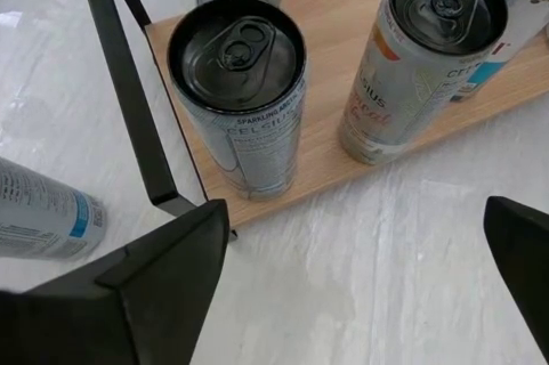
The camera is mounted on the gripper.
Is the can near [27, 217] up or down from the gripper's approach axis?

Down

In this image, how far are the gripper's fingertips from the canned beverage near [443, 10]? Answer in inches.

4.5 in

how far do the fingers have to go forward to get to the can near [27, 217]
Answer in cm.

9.3 cm

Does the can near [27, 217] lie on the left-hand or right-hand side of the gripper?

Left

